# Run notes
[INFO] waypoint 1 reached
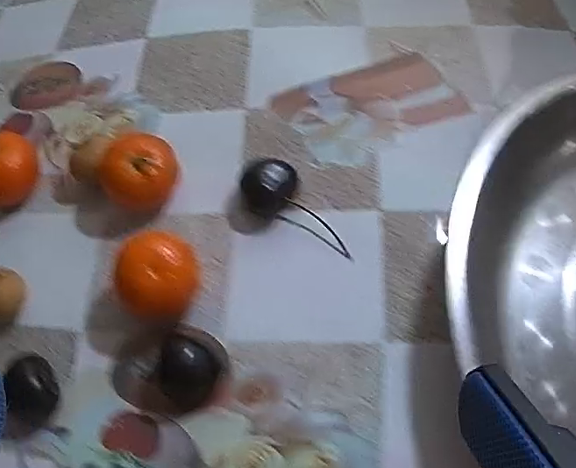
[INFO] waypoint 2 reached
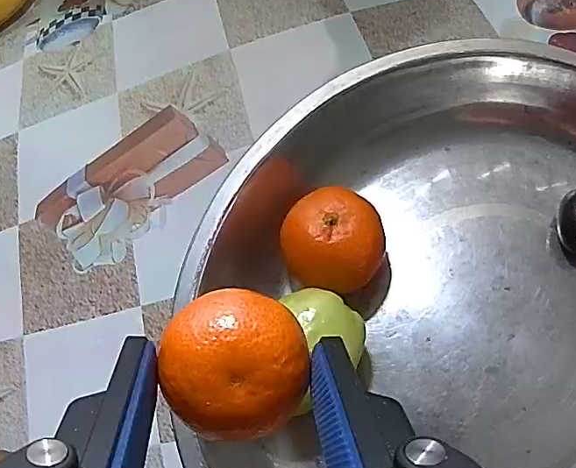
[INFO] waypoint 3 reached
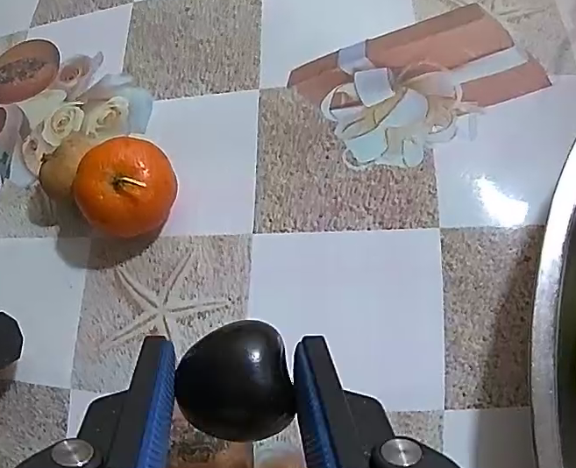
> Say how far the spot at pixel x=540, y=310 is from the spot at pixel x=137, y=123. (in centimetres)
17.4 centimetres.
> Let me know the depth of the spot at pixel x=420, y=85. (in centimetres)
20.2 centimetres.
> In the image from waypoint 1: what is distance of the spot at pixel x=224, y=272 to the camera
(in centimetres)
23.8 centimetres.
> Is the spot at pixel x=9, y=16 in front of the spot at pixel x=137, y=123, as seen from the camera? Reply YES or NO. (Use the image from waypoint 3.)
NO.
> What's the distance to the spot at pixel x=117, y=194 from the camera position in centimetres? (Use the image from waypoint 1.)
23.6 centimetres.
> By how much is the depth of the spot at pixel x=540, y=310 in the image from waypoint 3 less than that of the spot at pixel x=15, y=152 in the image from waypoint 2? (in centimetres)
14.4 centimetres.
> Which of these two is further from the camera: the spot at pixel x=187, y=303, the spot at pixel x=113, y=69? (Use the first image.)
The spot at pixel x=113, y=69.
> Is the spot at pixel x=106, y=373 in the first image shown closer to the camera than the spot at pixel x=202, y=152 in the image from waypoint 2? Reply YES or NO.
YES.
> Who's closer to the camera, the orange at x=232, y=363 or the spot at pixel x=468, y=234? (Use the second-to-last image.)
The orange at x=232, y=363.
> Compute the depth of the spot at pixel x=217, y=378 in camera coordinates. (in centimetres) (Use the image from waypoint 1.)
20.6 centimetres.
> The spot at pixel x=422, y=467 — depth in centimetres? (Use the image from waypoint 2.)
7.8 centimetres.
